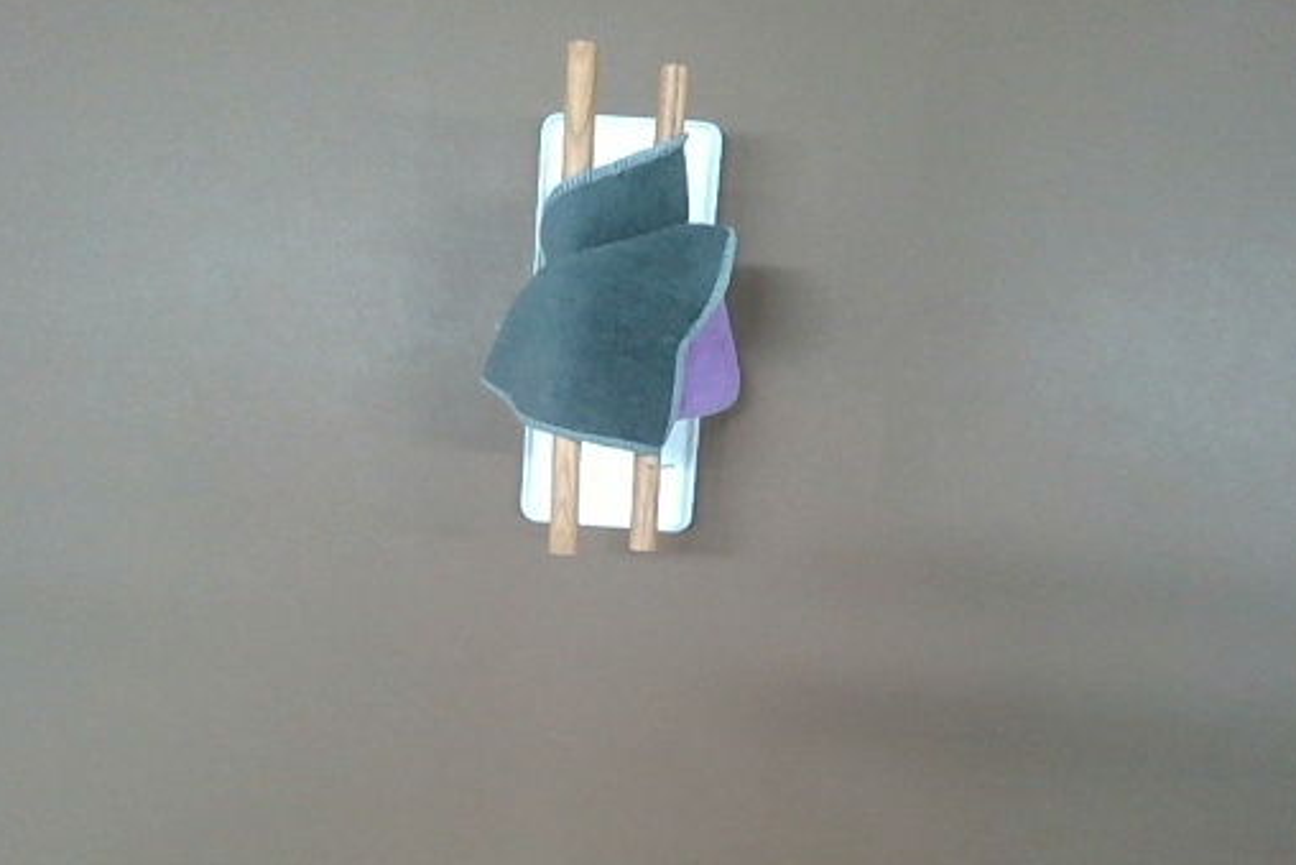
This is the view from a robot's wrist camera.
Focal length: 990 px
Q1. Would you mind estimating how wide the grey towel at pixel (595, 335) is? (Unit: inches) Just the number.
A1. 3.3

